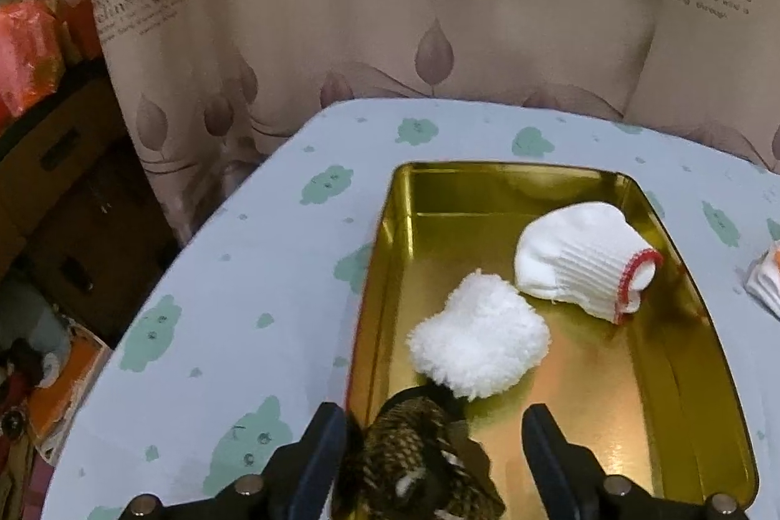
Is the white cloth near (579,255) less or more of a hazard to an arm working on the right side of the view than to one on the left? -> more
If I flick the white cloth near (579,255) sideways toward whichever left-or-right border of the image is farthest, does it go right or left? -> left
